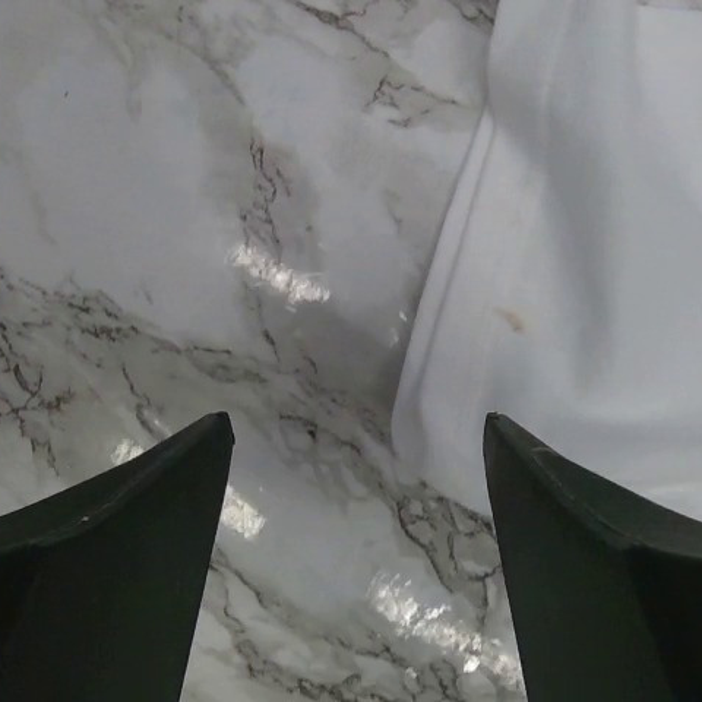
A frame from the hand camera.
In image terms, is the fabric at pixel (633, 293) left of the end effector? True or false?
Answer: false
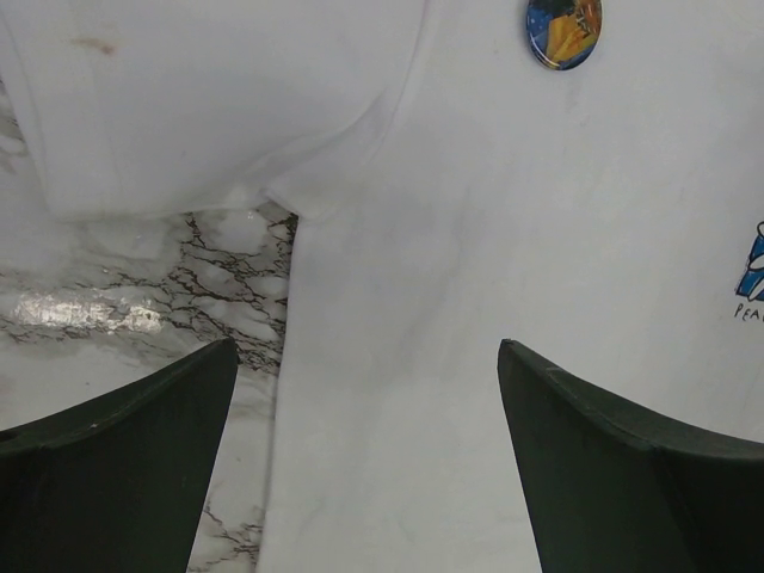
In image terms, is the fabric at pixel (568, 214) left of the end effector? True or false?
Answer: false
